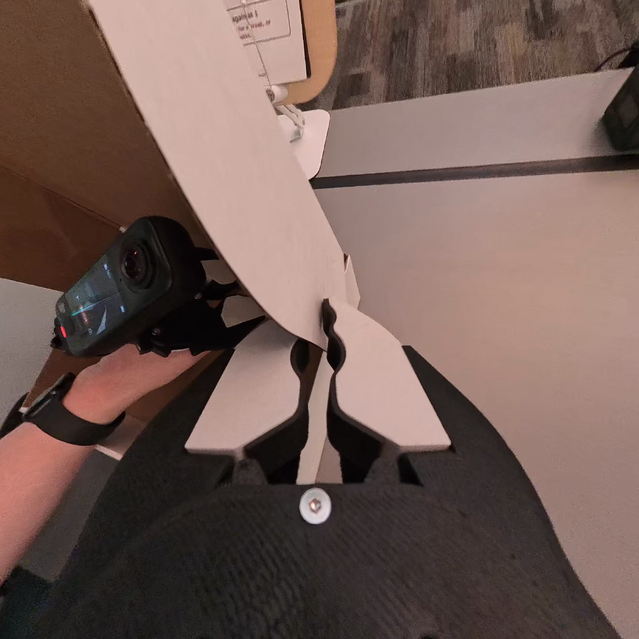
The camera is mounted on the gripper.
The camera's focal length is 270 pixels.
Operator: What's the as-the-crow-flies distance from the surface at column 575, row 10 to the surface at column 520, row 166? I need it in cm.
Robot: 198.9 cm.
Operator: Camera-to-surface at column 139, row 389 range? I need it in cm.
Robot: 22.9 cm.
Operator: Where along the depth axis is the surface at column 1, row 135, counting from the camera? I need it in cm.
Robot: 17.8 cm.
Operator: What's the camera's distance to the surface at column 520, row 166? I need it in cm.
Robot: 35.7 cm.
Operator: Report the point-to-point distance between the surface at column 139, row 389 and the surface at column 1, row 135. I need it in cm.
Robot: 19.7 cm.
